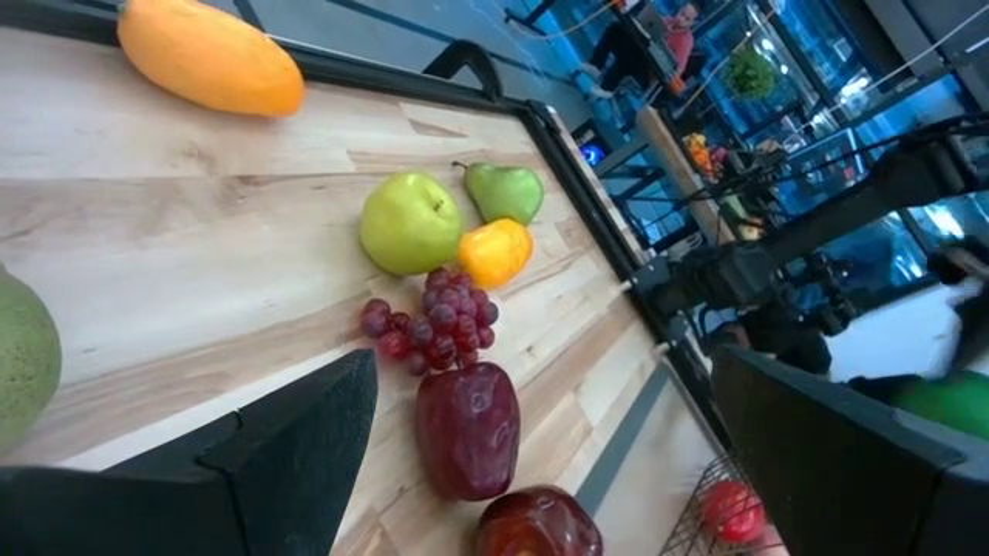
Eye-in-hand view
First claim: the green pear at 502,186 is closer to the camera than the dark maroon apple at 465,400. Second claim: the dark maroon apple at 465,400 is closer to the camera than the green pear. Which should be accepted, the second claim or the first claim? Answer in JSON. Answer: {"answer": "the second claim"}
Applying a synthetic depth-of-field filter focused right near the lens, which would lose less detail, the dark maroon apple at 465,400 or the green pear? Answer in JSON. Answer: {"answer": "the dark maroon apple"}
A scanner reads this picture one horizontal line at a time, beginning with the top line. Which of the green pear or the dark maroon apple at 465,400 does it reach first? Answer in JSON. Answer: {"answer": "the green pear"}
To place a caption next to the green apple at 410,215 inside the gap between the green apple at 410,215 and the gripper, should it sit to the right or left of the green apple at 410,215? Answer in JSON. Answer: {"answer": "right"}
